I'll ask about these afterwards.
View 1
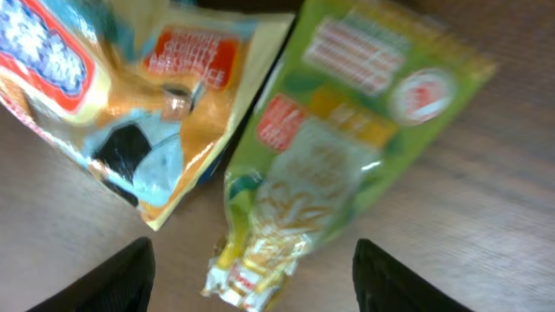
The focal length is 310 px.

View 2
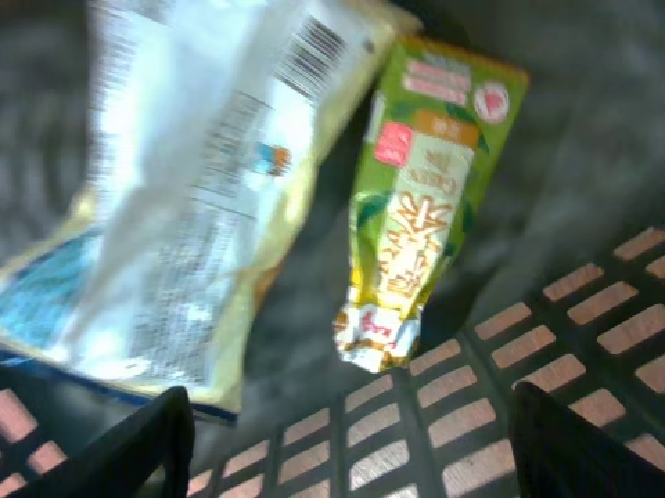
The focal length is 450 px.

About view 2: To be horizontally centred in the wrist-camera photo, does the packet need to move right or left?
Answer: left
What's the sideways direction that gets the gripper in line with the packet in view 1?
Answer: left
